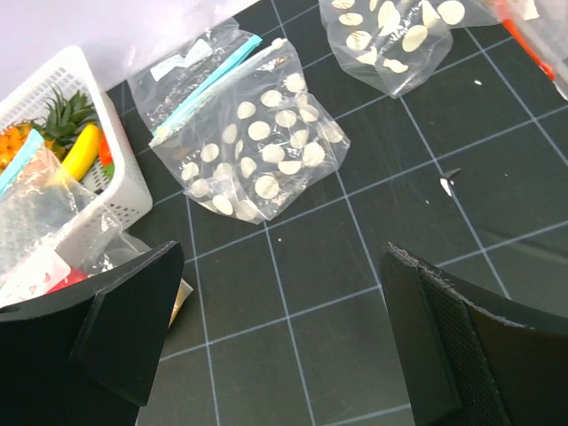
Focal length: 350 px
1. Seen from the camera, which is farther off, point column 205, row 373 or point column 161, row 59?
Point column 161, row 59.
2. Which one is deeper in the image, point column 465, row 394 or point column 225, row 183?
Point column 225, row 183.
3. Report the depth value at point column 151, row 179. Report lengths in cm.
53 cm.
4. Calculate the distance from point column 225, row 183 to point column 275, row 356. Report lengths in cm.
22 cm.
5. What distance is point column 275, row 356 from the camera at in cm?
37 cm.
